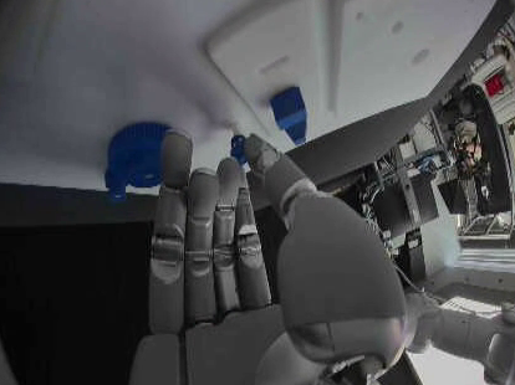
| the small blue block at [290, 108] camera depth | 10 cm |
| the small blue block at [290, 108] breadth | 2 cm |
